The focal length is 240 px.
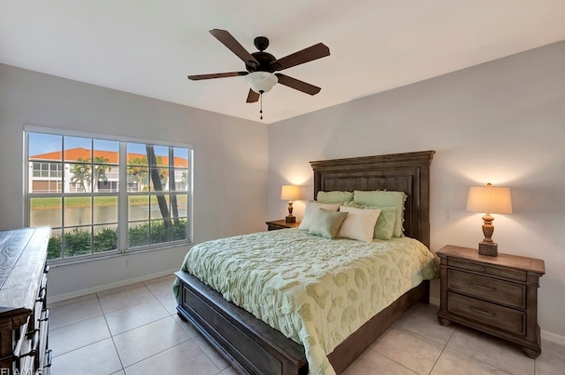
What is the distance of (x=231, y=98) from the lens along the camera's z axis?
3.63 metres

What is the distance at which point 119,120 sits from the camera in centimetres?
333

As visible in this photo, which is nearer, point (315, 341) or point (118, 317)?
point (315, 341)

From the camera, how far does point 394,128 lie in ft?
10.8

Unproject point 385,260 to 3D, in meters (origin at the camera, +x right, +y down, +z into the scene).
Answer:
(0.94, 0.66, 2.23)

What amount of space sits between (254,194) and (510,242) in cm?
383

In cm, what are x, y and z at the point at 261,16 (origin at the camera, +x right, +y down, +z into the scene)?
(-17, -134, 187)

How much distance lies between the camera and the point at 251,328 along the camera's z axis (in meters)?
1.66

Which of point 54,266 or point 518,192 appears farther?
point 54,266

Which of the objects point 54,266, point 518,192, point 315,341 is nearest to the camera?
point 315,341

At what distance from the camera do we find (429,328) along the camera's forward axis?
2.44 meters

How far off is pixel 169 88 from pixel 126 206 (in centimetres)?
179

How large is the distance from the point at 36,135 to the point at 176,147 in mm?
1626

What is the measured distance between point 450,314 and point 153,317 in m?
3.06

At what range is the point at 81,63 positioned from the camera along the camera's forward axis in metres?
2.58

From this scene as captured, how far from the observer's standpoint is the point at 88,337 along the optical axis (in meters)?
2.21

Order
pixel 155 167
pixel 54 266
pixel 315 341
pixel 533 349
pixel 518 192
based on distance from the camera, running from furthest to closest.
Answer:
pixel 155 167, pixel 54 266, pixel 518 192, pixel 533 349, pixel 315 341

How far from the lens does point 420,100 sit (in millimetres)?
3073

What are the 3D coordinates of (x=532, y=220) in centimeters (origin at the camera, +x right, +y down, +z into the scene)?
(240, 31, 237)

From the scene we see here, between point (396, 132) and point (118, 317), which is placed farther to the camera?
point (396, 132)

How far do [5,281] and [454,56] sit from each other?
11.9 feet

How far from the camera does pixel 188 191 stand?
4.09m

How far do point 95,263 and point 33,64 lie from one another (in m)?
2.45
